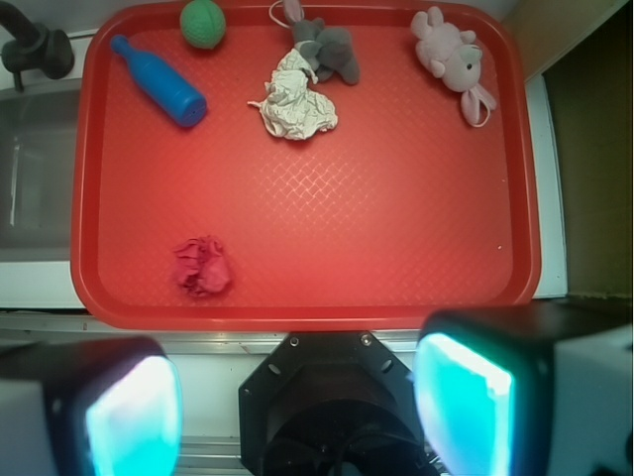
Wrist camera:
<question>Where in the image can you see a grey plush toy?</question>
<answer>(327, 48)</answer>
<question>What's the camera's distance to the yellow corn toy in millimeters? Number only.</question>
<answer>Not in the image</answer>
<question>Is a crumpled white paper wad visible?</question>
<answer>Yep</answer>
